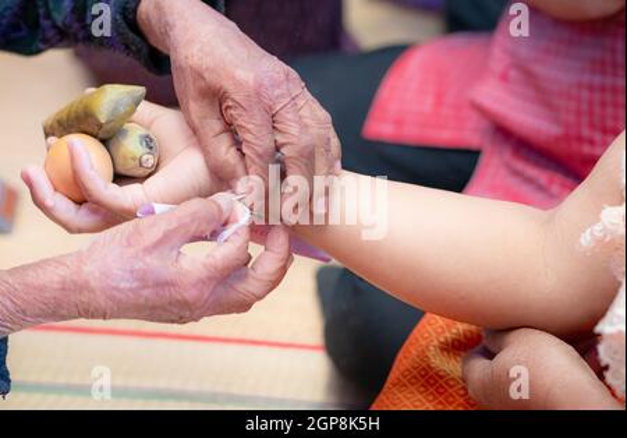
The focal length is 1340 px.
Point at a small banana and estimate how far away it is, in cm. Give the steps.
Position in the image: (96, 112)
Edges: (43, 131), (145, 94)
Size in pixels = √((145 - 43)² + (131 - 94)²) = 109 px
Real size ≈ 8.0 cm
Depth = focal length × real size / size in pixels = 1340 × 8.0 / 109 = 98.3 cm
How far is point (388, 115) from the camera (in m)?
1.389
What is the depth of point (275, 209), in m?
0.998
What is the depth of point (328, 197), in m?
1.022
